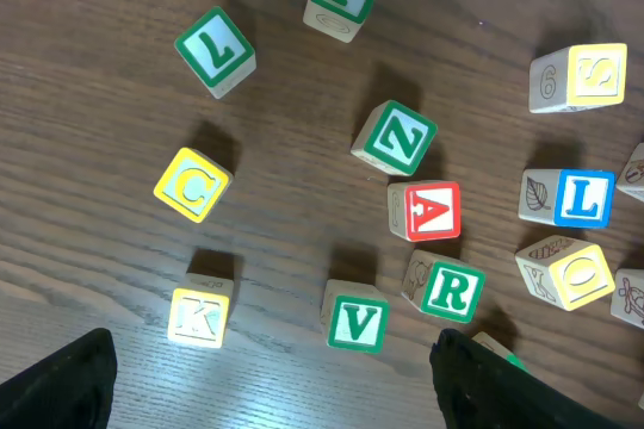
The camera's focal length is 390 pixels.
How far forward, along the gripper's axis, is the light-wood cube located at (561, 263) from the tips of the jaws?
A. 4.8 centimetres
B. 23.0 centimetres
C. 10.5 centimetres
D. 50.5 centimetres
C.
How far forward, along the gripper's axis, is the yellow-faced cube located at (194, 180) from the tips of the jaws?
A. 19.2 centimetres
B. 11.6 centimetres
B.
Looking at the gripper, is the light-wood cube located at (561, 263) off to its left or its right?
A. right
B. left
A.
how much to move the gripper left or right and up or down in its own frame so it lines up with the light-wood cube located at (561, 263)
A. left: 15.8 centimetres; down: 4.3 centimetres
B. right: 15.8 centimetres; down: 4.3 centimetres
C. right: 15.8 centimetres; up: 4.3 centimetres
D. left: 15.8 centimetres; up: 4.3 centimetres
B.
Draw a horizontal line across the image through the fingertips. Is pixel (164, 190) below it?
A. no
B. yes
A.
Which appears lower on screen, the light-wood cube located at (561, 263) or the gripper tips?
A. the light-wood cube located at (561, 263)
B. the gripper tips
B.
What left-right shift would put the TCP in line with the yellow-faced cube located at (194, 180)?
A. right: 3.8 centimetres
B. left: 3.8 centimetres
B.
